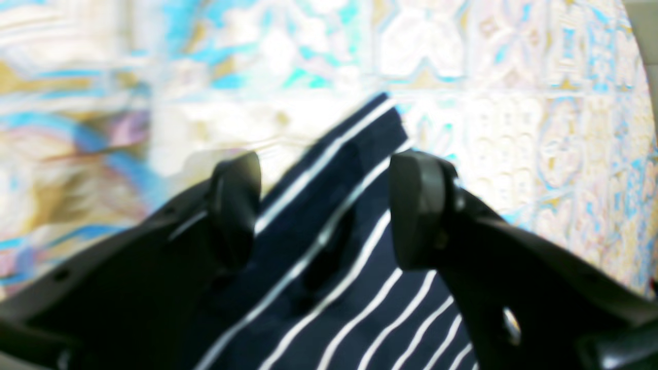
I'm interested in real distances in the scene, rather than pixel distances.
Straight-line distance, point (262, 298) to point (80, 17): 11.7 cm.
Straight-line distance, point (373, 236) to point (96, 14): 14.1 cm.
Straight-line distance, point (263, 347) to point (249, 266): 4.0 cm.
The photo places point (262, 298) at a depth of 12.2 cm.
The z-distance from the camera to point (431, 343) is 19.1 cm.
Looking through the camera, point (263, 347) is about 12.7 cm away.
